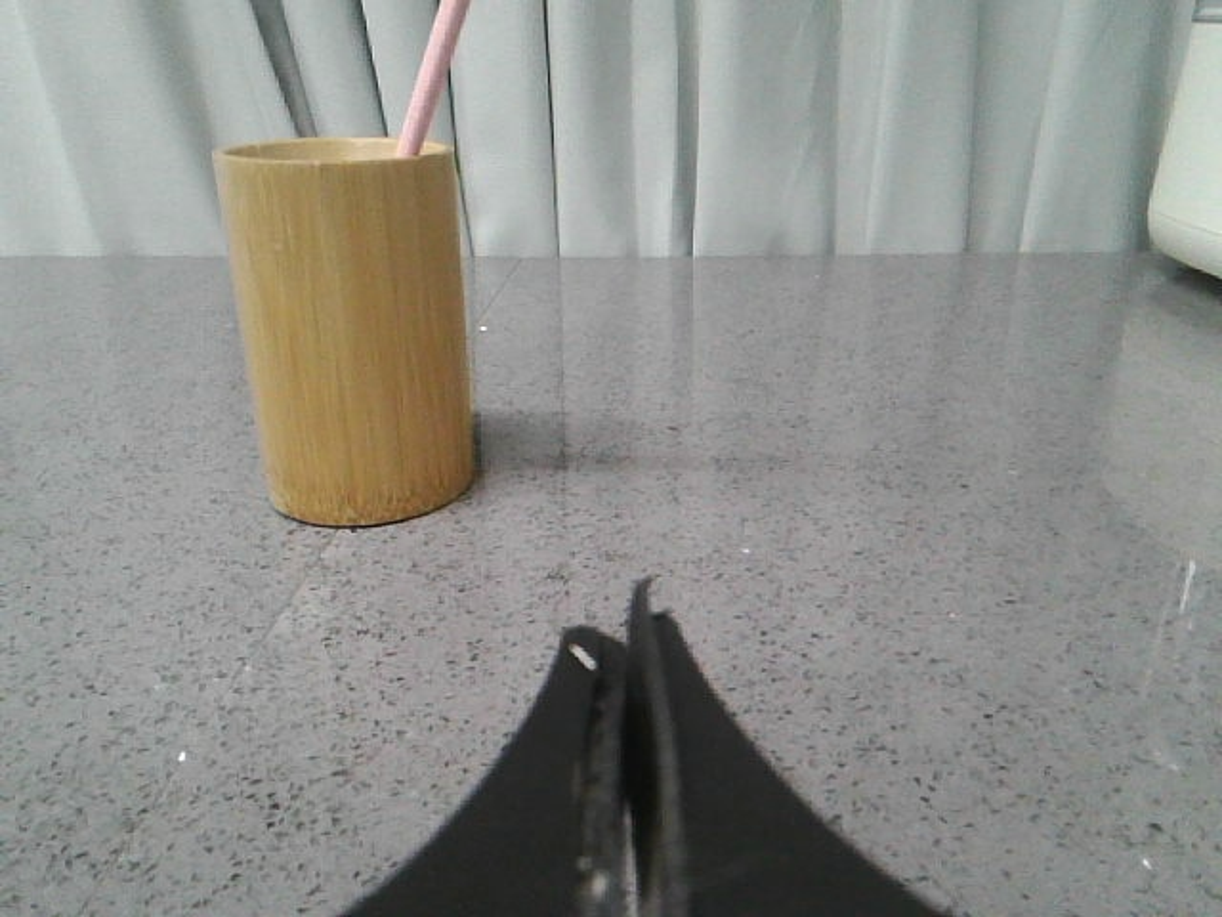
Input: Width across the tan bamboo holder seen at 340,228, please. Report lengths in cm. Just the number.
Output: 7.6
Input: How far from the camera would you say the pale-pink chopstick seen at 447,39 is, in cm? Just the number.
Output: 29.4
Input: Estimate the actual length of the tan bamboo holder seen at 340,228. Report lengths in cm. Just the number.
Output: 15.0
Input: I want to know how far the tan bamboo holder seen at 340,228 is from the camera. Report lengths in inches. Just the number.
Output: 12.0
